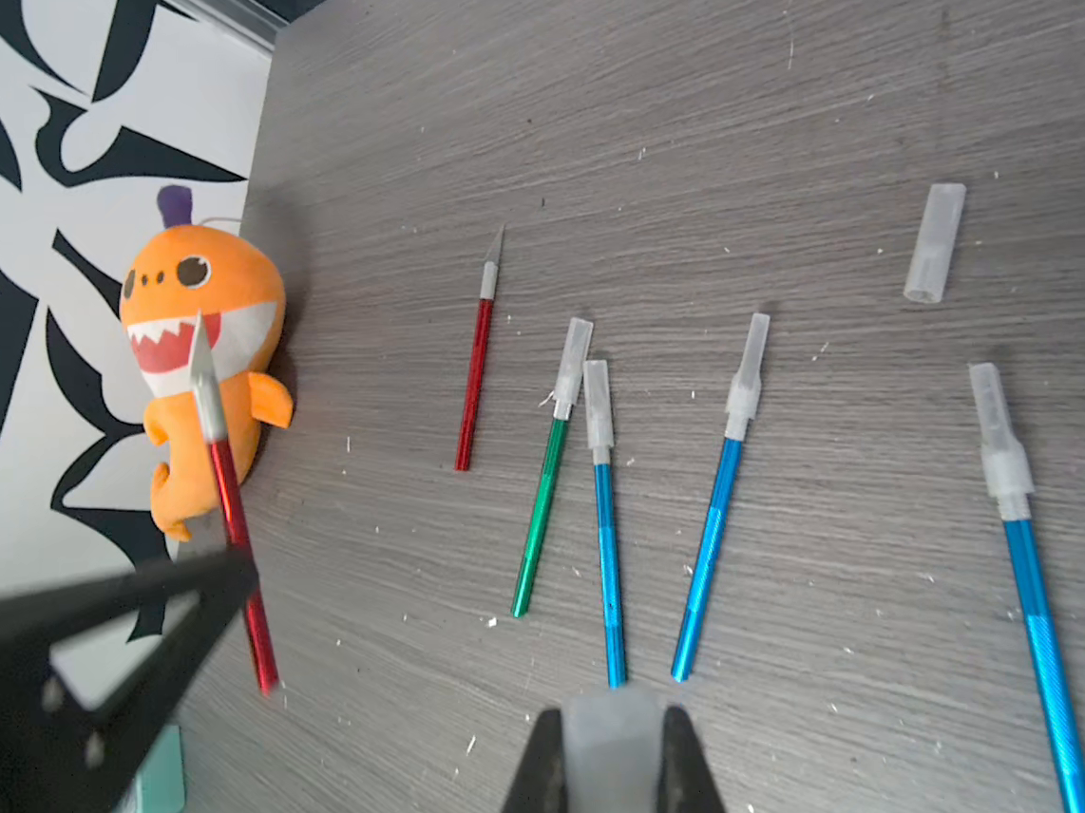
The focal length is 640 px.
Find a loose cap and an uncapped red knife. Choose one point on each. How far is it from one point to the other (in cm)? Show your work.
Loose cap: at (936, 240), depth ≈ 23.5 cm
Uncapped red knife: at (476, 381), depth ≈ 37.6 cm
Difference across the image ≈ 20.8 cm
Depth difference = 37.6 − 23.5 = 14.1 cm
Total distance = √(difference across the image² + depth difference²) = √(20.8² + 14.1²) = 25.1 cm
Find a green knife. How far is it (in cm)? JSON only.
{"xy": [542, 509], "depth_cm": 32.6}
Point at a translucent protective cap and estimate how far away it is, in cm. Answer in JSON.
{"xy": [611, 785], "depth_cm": 8.0}
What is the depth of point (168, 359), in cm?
45.9
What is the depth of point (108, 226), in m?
0.60
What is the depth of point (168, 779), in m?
0.50
